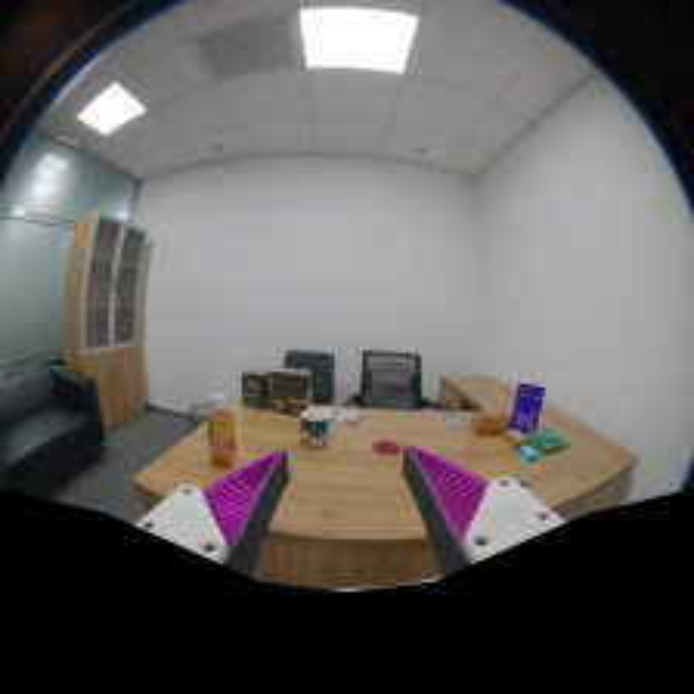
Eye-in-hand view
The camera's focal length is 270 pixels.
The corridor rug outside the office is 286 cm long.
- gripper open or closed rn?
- The gripper is open.
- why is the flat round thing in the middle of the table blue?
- It's red, not blue.
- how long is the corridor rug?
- The corridor rug is 286 cm long.
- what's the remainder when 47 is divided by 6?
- 5
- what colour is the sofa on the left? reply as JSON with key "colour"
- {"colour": "black"}
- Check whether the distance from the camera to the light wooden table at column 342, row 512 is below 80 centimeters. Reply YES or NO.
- YES
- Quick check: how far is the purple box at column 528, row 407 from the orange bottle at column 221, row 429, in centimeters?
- about 101 centimeters
